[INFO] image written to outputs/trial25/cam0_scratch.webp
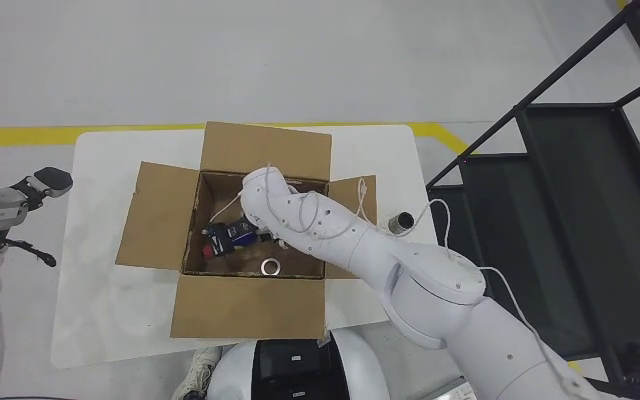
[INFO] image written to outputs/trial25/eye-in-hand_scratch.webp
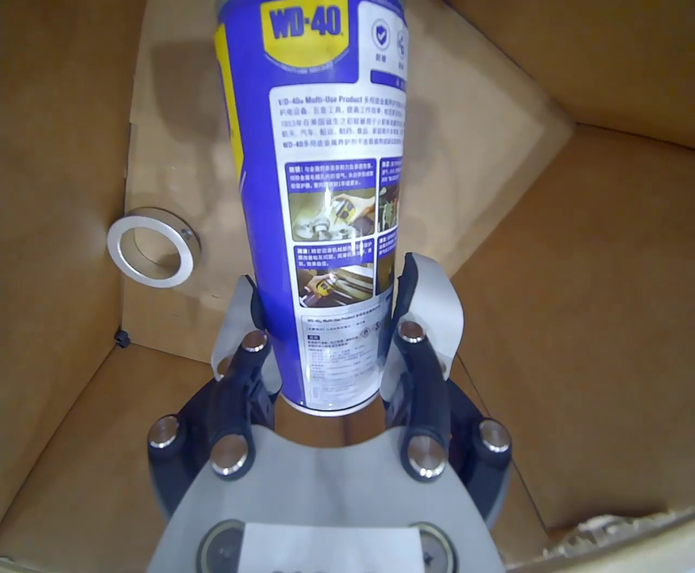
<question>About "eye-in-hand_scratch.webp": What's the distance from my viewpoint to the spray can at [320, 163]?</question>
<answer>Maybe 6.9cm.</answer>
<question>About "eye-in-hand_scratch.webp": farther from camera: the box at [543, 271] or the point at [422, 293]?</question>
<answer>The box at [543, 271] sits farther back.</answer>
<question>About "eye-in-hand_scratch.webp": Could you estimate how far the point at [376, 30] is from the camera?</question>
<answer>Roughly 6.0cm.</answer>
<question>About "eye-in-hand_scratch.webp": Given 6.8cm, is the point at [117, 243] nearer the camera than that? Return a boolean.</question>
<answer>False</answer>
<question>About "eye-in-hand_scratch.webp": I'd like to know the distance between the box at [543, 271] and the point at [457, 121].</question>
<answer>Approximately 9.2cm.</answer>
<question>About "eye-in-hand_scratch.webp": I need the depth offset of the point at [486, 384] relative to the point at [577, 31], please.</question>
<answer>Around 7.3cm deeper.</answer>
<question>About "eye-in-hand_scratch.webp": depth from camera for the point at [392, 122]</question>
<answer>It's 7.3cm away.</answer>
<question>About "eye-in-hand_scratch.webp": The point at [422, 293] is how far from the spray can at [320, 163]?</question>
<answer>Around 5.6cm.</answer>
